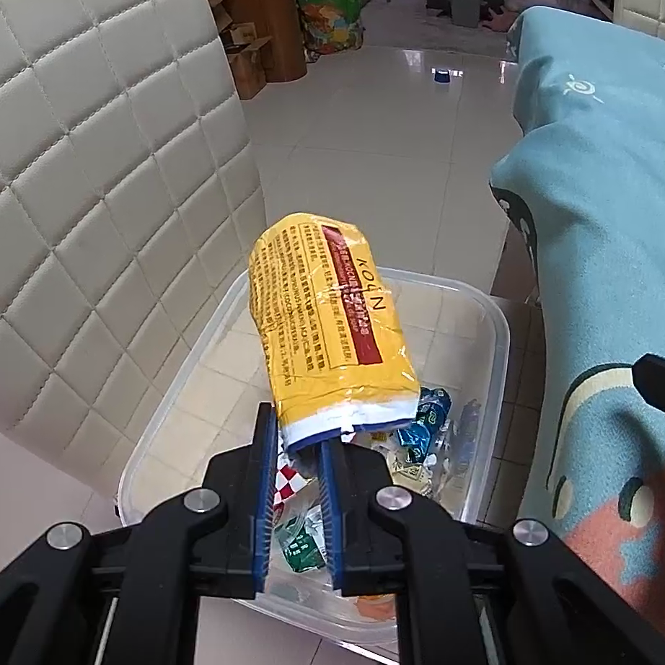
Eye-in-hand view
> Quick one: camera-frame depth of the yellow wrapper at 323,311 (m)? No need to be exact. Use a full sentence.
From the lens, the yellow wrapper at 323,311 is about 0.12 metres away.
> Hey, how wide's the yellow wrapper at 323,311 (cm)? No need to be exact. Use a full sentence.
To fit around the yellow wrapper at 323,311, the fingers should spread 4 centimetres.
